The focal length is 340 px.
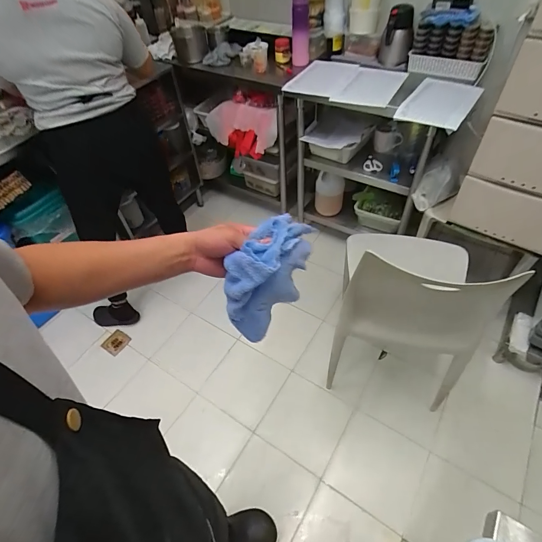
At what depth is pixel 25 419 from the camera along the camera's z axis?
201 millimetres

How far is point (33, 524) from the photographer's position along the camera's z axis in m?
0.194

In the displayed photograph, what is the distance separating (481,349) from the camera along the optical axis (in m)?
1.448

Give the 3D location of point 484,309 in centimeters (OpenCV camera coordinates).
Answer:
(59.3, 10.6, 93.2)

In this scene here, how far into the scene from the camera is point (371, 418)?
131.5 centimetres

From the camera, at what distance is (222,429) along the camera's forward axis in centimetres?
132.9

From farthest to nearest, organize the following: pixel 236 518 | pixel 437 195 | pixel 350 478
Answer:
pixel 437 195
pixel 350 478
pixel 236 518

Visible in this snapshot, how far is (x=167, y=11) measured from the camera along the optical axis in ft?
5.538

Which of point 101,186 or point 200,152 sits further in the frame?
point 200,152

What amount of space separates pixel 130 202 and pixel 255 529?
153.4 cm

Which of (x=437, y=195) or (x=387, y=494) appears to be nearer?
(x=387, y=494)

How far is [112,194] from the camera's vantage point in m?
1.771

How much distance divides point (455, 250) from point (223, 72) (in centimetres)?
133.6

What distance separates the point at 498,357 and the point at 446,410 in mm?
345

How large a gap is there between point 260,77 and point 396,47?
59.0 centimetres

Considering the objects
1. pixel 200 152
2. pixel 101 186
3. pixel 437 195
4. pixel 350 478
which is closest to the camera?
pixel 350 478

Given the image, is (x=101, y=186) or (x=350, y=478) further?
(x=101, y=186)

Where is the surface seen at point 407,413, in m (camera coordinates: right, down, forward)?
(0.545, 0.570, 1.339)

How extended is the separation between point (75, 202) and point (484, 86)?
1977 millimetres

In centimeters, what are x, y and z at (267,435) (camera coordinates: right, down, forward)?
(-1.4, 64.2, 131.4)

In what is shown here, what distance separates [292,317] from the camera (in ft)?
5.160

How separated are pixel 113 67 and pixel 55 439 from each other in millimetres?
1224

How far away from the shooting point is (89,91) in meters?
1.070
